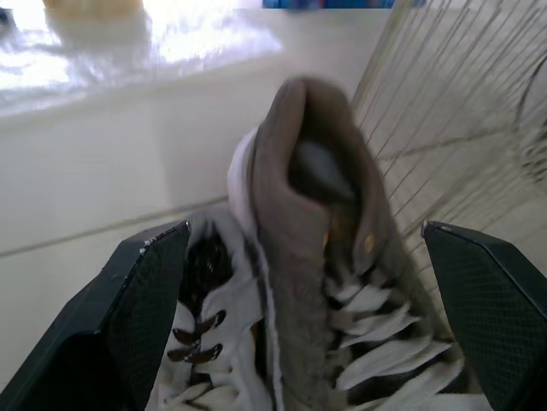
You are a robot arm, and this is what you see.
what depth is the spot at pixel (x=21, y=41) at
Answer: The camera is separated from the spot at pixel (x=21, y=41) by 29.8 centimetres.
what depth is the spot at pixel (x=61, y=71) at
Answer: The camera is separated from the spot at pixel (x=61, y=71) by 28.9 centimetres.
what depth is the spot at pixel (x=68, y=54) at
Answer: The camera is separated from the spot at pixel (x=68, y=54) by 29.9 centimetres.
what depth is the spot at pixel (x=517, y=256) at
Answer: The camera is separated from the spot at pixel (x=517, y=256) by 7.0 centimetres.
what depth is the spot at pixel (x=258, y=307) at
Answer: The camera is separated from the spot at pixel (x=258, y=307) by 16.7 centimetres.
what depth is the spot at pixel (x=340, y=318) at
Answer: The camera is separated from the spot at pixel (x=340, y=318) by 16.0 centimetres.
